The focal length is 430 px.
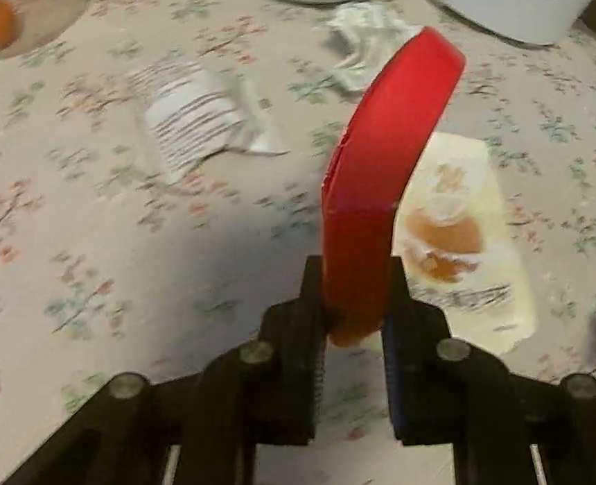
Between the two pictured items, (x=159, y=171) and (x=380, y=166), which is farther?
(x=159, y=171)

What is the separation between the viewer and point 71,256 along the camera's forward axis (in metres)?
0.210

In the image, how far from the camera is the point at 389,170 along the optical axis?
76 millimetres

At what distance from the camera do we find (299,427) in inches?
2.72

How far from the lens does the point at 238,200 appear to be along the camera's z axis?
0.243 metres

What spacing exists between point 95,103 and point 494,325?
281 millimetres

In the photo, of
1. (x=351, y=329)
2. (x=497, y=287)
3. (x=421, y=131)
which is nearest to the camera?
(x=421, y=131)

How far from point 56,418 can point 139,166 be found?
5.92 inches

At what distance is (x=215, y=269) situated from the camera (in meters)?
0.223

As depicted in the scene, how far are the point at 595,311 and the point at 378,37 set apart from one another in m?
0.249

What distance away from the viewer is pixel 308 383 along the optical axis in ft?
0.247

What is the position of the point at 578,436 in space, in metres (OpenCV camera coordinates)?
(0.043, 0.034, 0.053)

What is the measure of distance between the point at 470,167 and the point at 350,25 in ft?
0.440

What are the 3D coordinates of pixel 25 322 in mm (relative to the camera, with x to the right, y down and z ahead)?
(-143, 48, 189)

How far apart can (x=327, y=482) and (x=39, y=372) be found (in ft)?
0.491

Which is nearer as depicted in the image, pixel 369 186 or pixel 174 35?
pixel 369 186

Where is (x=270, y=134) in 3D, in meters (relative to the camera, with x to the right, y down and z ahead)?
(-0.018, -0.067, 0.262)

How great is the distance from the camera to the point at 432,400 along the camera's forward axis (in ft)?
0.234

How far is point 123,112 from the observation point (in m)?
0.254

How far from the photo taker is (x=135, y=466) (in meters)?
0.060

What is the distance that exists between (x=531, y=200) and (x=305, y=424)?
10.77 inches

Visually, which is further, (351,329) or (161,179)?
(161,179)

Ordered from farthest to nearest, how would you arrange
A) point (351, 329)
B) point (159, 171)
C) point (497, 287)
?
point (159, 171)
point (497, 287)
point (351, 329)
